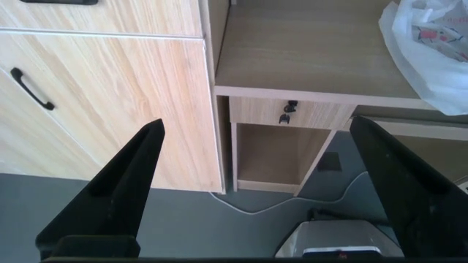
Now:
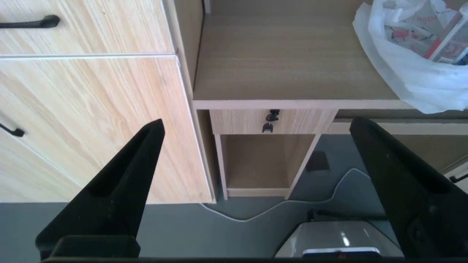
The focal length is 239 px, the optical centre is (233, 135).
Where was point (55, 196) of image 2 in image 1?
[74, 174]
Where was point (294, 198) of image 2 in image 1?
[303, 195]
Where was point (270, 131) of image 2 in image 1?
[287, 123]
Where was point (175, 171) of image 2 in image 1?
[189, 156]
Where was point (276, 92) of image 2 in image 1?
[296, 83]
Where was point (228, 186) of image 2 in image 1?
[239, 178]
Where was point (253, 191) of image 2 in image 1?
[263, 184]
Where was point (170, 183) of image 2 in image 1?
[184, 168]
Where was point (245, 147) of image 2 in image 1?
[258, 142]
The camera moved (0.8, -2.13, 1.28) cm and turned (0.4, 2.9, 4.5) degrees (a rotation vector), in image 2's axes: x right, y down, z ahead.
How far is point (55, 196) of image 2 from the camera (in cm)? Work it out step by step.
Match in image 1: (74, 174)
Lens distortion: small
Corrected for the turn = (74, 174) rotated by (-0.4, -2.9, -4.5) degrees = (60, 190)
Disparity in y = 190 - 196 = -6 px, too small to triangulate
Depth ≈ 87.6 cm
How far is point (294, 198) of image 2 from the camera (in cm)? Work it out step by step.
Match in image 1: (303, 195)
Lens distortion: small
Corrected for the turn = (303, 195) rotated by (-0.4, -2.9, -4.5) degrees = (295, 191)
Disparity in y = 191 - 198 = -7 px, too small to triangulate
Depth ≈ 93.7 cm
